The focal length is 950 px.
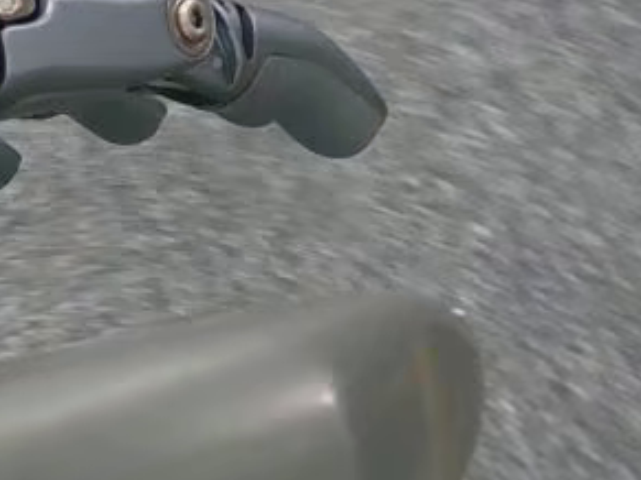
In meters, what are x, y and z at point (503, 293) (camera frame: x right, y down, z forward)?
(0.114, 0.037, 0.645)

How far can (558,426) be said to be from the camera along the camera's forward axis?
24.00 inches

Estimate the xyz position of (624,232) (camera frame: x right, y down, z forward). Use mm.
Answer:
(188, -2, 650)

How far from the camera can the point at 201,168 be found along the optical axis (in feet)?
2.310

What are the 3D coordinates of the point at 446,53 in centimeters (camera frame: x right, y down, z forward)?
(8.3, -12.8, 71.2)

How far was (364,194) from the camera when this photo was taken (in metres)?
0.681

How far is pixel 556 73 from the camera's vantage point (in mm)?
697

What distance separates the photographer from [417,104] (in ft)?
2.300

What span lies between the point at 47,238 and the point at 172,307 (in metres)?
0.116

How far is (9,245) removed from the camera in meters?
0.700

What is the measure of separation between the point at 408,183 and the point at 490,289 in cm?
9.3

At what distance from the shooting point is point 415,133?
694 millimetres

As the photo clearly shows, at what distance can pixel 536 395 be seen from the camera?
24.34 inches

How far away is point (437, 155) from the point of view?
68.5 centimetres
